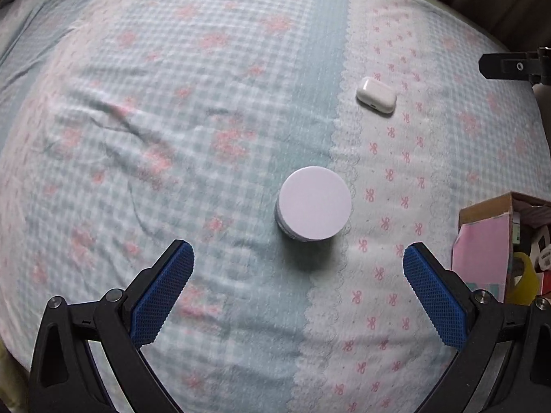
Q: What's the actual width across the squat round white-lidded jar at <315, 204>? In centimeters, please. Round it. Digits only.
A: 7
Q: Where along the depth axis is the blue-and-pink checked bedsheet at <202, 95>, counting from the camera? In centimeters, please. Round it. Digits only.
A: 29
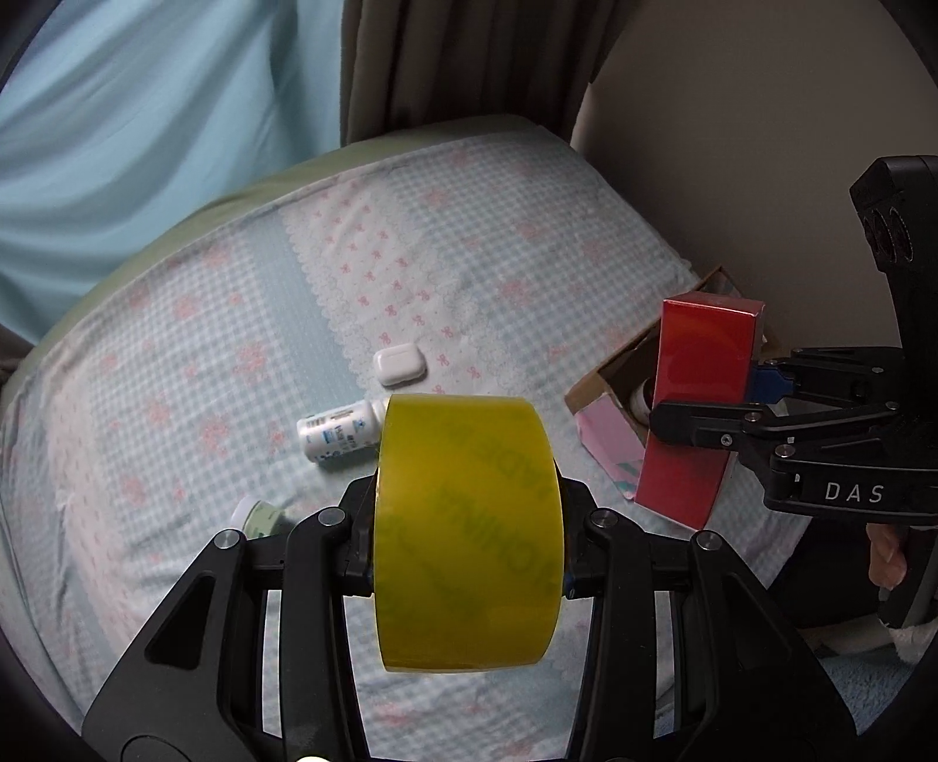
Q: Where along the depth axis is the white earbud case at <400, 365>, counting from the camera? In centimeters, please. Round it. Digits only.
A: 41
